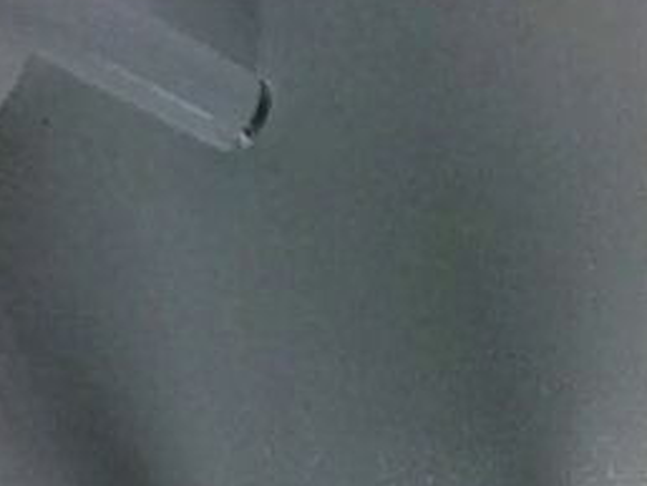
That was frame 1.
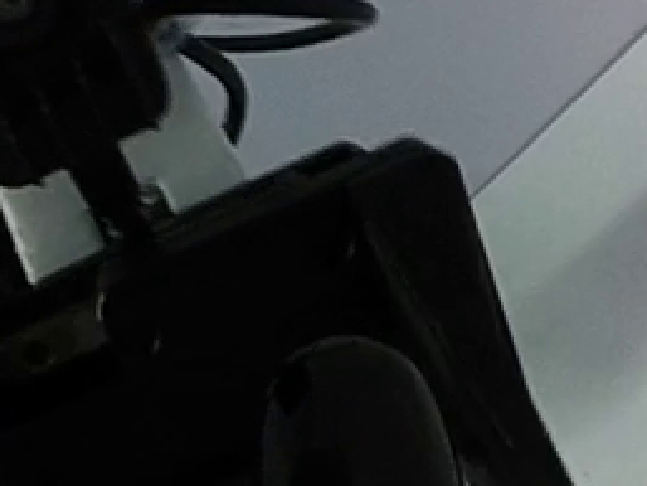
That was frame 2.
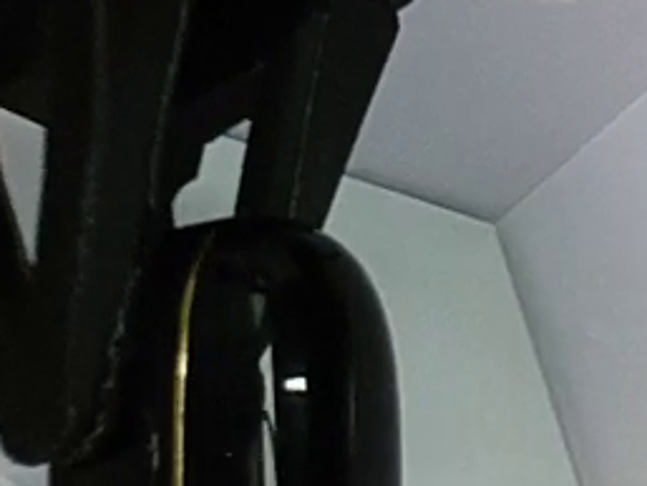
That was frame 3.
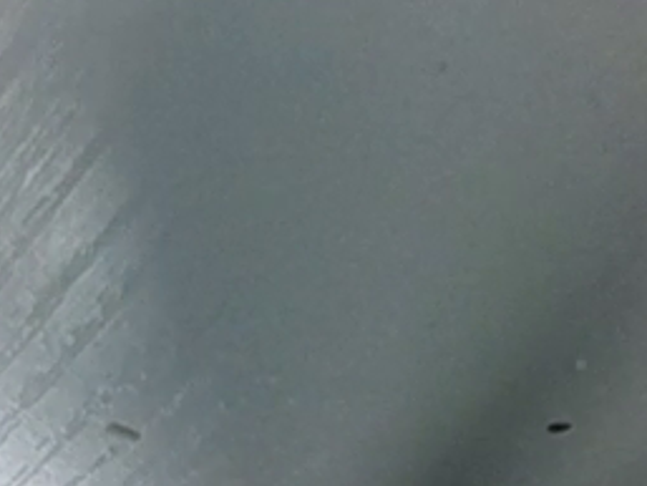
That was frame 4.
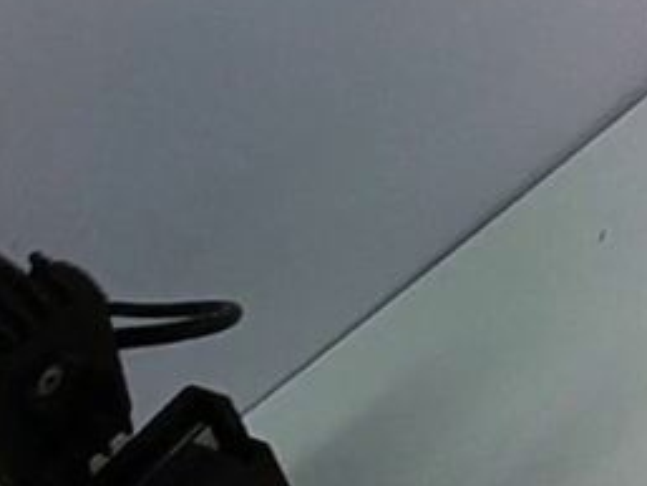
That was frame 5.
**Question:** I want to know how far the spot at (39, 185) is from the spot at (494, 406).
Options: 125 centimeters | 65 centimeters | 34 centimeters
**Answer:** 34 centimeters

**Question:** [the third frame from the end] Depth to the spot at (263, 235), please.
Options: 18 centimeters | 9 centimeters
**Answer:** 9 centimeters

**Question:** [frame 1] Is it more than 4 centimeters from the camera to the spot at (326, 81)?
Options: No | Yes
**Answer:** Yes

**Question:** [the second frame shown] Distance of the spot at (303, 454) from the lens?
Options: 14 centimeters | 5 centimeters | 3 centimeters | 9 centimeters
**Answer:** 9 centimeters

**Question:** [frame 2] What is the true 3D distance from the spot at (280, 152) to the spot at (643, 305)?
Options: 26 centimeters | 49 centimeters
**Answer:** 26 centimeters

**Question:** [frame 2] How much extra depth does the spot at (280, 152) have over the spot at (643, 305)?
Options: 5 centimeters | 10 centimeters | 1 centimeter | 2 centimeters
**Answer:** 10 centimeters

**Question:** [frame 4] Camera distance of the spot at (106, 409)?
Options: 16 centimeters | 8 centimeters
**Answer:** 8 centimeters

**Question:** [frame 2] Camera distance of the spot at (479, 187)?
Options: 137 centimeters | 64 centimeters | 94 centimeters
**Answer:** 64 centimeters

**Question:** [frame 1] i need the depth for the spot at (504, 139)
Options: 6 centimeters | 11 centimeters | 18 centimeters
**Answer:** 6 centimeters

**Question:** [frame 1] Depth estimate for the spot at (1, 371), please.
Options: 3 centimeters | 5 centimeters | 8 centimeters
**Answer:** 8 centimeters

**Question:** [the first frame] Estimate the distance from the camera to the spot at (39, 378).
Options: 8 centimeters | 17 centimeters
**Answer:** 8 centimeters

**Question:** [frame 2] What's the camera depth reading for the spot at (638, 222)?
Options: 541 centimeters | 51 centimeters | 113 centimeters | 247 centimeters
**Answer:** 51 centimeters

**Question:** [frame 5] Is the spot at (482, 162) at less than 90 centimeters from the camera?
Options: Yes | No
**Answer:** Yes

